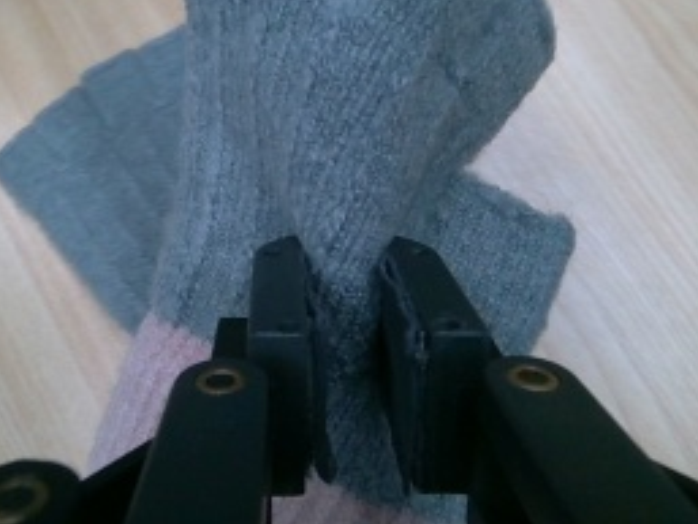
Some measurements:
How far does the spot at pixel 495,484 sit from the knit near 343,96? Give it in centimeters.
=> 5.8
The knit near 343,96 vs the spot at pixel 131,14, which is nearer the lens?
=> knit near 343,96
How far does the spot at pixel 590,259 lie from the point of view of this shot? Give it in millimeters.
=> 228
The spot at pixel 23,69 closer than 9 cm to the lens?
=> No.
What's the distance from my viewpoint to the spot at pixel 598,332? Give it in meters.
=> 0.227
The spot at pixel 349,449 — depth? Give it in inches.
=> 4.0
